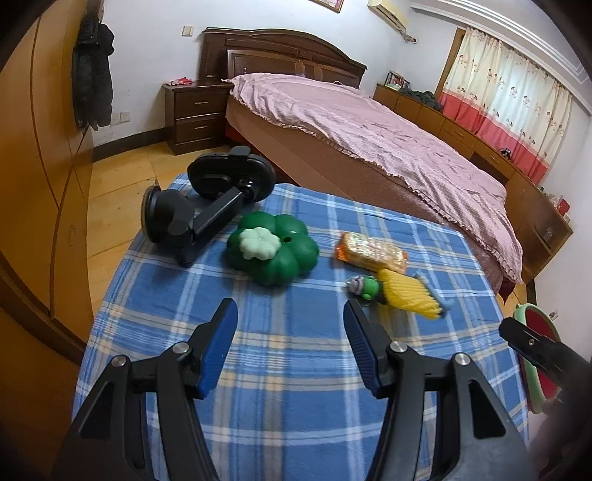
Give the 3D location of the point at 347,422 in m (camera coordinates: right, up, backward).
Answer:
(0.045, -0.147, -0.141)

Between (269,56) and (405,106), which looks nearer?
(269,56)

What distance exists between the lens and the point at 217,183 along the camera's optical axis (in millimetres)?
262

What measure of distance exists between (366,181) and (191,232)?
79.7 centimetres

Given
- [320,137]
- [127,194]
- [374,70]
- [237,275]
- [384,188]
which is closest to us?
[237,275]

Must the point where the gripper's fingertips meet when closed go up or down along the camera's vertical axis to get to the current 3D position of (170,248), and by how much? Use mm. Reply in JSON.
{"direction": "up", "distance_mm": 31}

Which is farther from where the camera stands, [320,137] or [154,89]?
[154,89]

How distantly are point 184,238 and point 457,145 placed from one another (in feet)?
10.59

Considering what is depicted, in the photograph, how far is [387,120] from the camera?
5.034 ft

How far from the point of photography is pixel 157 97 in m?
1.24

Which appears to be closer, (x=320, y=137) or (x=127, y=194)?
(x=320, y=137)

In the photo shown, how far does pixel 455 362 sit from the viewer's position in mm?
60

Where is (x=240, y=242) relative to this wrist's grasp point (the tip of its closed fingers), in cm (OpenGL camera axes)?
(-4.8, 3.7, -7.4)

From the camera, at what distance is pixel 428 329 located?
0.22 metres

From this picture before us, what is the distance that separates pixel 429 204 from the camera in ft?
2.31

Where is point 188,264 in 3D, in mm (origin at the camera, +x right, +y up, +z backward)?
(-108, -20, -216)

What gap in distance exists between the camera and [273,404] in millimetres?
145

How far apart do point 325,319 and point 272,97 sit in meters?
1.41

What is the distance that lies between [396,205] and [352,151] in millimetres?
291

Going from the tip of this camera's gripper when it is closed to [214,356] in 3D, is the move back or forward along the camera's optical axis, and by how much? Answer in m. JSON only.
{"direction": "back", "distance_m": 0.051}

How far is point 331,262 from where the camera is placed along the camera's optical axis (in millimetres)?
262

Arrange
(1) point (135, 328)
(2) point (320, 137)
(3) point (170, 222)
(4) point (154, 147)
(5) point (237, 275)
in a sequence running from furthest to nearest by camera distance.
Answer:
(4) point (154, 147), (2) point (320, 137), (5) point (237, 275), (3) point (170, 222), (1) point (135, 328)

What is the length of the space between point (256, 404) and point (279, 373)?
0.109ft

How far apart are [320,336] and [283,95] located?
1462 millimetres

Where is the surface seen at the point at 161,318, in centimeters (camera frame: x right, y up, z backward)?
(-11.7, -6.6, -17.0)

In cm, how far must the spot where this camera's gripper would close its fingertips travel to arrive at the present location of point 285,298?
8.8

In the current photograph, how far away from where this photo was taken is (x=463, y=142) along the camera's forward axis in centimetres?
207.7
